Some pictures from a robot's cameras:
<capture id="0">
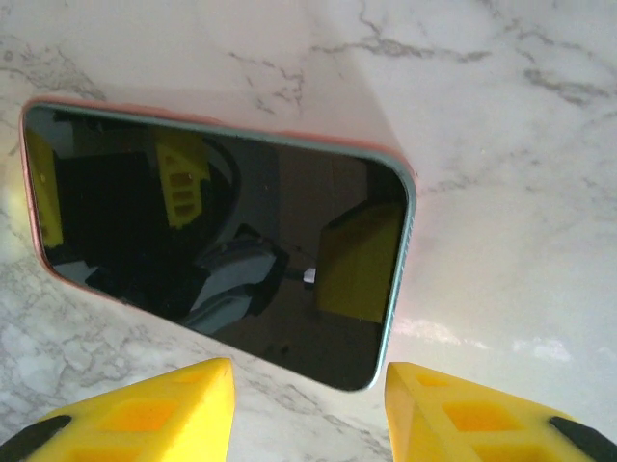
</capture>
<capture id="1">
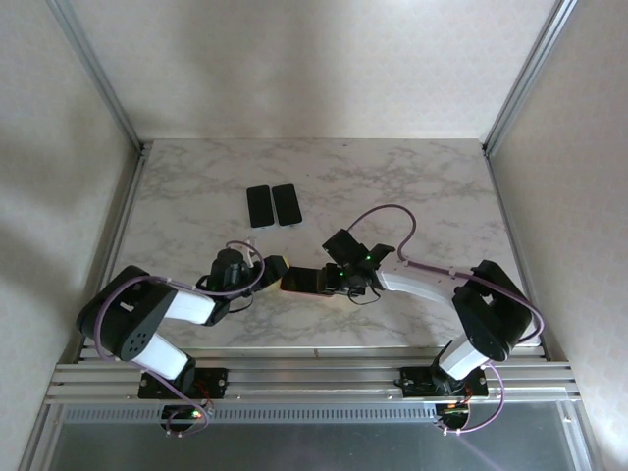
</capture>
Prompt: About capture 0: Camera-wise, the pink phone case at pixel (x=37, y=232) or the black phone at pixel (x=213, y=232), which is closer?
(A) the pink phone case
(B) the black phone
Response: (B)

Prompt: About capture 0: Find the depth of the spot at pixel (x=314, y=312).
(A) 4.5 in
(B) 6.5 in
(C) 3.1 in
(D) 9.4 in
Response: (A)

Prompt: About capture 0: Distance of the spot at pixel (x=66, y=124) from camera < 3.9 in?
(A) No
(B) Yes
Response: (A)

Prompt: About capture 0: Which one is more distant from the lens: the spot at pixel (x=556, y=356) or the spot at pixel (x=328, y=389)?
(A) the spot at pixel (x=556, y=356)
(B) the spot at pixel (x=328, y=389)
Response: (B)

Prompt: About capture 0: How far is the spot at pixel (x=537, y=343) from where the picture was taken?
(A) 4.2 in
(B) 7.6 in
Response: (A)

